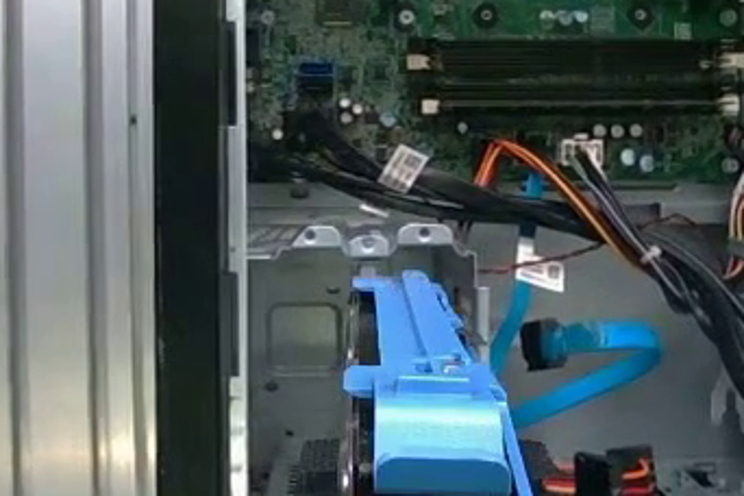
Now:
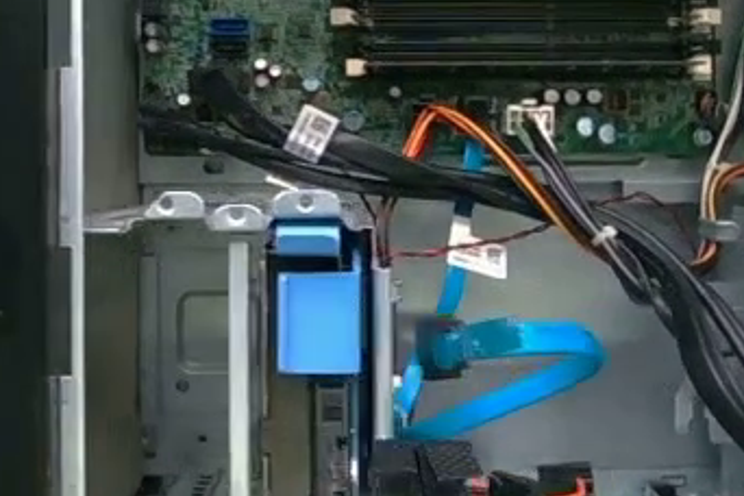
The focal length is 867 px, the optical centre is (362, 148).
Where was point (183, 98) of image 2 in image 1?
[277, 133]
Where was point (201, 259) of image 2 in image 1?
[286, 274]
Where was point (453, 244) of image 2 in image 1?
[520, 262]
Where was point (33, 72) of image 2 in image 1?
[209, 131]
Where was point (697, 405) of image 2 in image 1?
[731, 401]
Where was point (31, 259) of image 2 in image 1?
[208, 282]
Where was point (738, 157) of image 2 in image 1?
out of view
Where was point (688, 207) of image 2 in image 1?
[718, 227]
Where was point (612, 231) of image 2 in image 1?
[657, 251]
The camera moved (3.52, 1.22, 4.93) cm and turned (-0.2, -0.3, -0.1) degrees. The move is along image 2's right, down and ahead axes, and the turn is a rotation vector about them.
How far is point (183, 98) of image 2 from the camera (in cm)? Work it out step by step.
Match in image 1: (277, 133)
Lens distortion: small
Without the rotation = (277, 133) rotated by (0.2, 0.3, 0.1) degrees = (282, 130)
Shift in x = 282 - 183 = 99 px
Pixels from centre = 282 - 362 = -80 px
Depth = (focal length × move right - pixels from centre × move ahead) / shift = (867 × 3.52 - (-80) × 4.93) / 99 = (3051.84 - (-394.4)) / 99 = 3446.24 / 99 = 34.8 cm
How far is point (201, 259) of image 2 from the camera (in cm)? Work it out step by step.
Match in image 1: (286, 274)
Lens distortion: small
Without the rotation = (286, 274) rotated by (0.2, 0.3, 0.1) degrees = (290, 271)
Shift in x = 290 - 201 = 89 px
Pixels from centre = 290 - 362 = -72 px
Depth = (focal length × move right - pixels from centre × move ahead) / shift = (867 × 3.52 - (-72) × 4.93) / 89 = (3051.84 - (-354.96)) / 89 = 3406.8 / 89 = 38.3 cm
